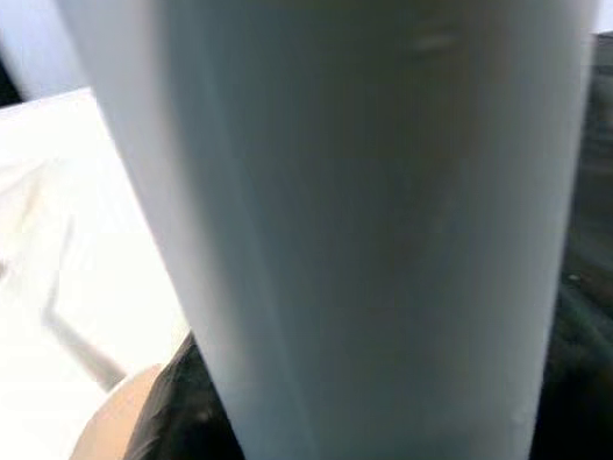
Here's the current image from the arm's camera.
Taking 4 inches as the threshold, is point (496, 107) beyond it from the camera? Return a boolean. False
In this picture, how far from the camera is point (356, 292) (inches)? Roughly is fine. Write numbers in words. Two inches
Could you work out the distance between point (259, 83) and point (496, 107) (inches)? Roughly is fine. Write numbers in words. One inch
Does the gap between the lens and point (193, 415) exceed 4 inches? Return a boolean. False
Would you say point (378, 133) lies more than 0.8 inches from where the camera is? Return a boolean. True
